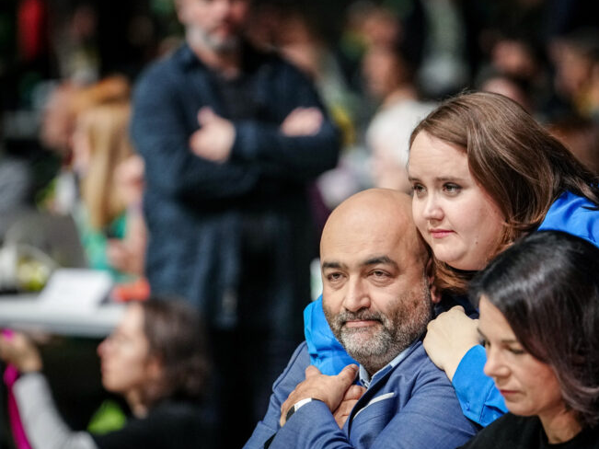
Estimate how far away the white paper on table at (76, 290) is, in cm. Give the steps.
Edges: (44, 287), (108, 293)
Physical size: about 28.5 cm
Apparent size = sqrt((108 - 44)^2 + (293 - 287)^2) = 64 px
Focal length: about 2020 px
Depth = focal length * physical size / apparent size = 2020 * 28.5 / 64 = 899.5 cm
